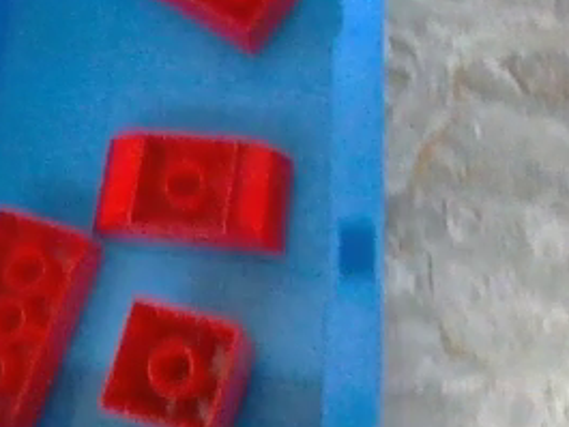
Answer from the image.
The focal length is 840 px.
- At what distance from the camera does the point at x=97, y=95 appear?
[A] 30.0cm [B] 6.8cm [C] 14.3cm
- A
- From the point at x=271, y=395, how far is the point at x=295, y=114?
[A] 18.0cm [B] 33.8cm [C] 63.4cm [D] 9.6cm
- D
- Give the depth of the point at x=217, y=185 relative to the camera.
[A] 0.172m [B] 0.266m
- B
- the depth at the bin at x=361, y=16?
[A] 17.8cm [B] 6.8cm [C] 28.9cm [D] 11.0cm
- A
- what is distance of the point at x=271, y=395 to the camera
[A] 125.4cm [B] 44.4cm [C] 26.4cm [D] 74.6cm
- C
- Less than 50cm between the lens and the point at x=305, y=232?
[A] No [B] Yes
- B
